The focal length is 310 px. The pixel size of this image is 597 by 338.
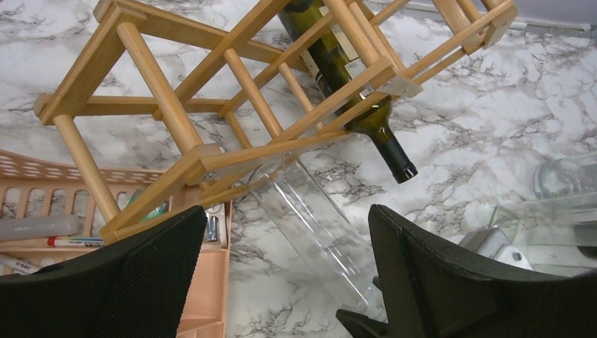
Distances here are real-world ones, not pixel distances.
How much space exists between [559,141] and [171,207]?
687 millimetres

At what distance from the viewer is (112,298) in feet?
0.24

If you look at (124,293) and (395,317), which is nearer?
(124,293)

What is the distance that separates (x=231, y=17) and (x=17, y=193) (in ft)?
1.22

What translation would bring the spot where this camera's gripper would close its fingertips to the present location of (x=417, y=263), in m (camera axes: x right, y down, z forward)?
(0.042, 0.008, -0.058)

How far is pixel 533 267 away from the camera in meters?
0.50

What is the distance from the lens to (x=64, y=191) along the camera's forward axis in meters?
0.37

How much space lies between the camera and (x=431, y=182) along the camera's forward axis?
49.1 centimetres

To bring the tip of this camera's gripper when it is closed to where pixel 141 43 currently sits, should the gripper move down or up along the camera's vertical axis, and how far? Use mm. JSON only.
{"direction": "up", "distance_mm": 101}

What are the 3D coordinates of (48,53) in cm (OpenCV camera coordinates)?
(-33.6, -15.8, 40.2)

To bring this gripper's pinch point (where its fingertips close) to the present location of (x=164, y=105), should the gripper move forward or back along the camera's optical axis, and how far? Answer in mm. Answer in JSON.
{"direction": "forward", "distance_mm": 39}

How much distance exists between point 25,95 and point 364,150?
46.3 cm

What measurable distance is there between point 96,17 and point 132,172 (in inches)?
6.74

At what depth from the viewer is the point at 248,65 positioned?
0.46 meters

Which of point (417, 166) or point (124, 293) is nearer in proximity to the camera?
point (124, 293)

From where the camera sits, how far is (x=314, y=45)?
387 millimetres

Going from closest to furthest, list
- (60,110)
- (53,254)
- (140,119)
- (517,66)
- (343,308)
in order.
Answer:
1. (60,110)
2. (343,308)
3. (53,254)
4. (140,119)
5. (517,66)

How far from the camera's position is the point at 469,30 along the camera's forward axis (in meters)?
0.29

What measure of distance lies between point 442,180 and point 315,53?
29.1 cm

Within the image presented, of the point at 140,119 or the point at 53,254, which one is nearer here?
the point at 53,254

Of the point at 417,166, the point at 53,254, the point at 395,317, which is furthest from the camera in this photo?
the point at 417,166

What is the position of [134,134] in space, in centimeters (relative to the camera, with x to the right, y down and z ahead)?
(-22.3, -5.0, 40.4)

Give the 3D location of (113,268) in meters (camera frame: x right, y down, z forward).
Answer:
(-0.048, 0.024, 0.077)

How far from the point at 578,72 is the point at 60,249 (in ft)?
3.09

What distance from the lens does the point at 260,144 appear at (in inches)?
17.42

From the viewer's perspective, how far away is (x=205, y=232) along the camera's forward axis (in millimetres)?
377

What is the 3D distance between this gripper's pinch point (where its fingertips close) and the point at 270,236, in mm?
276
